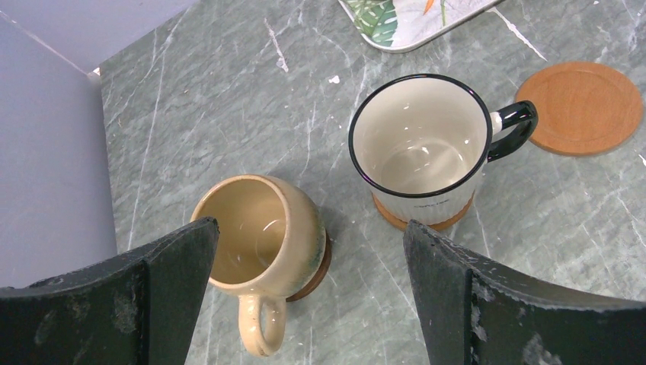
Only counting the approach direction, the tan cup @ (272,230) is forward of the fingertip plane by 8.8 centimetres.
The straight-line distance between the gripper tips and the brown coaster @ (584,96) is 28.2 centimetres.
Horizontally, the tan cup @ (272,230) is offset from the gripper to the left.
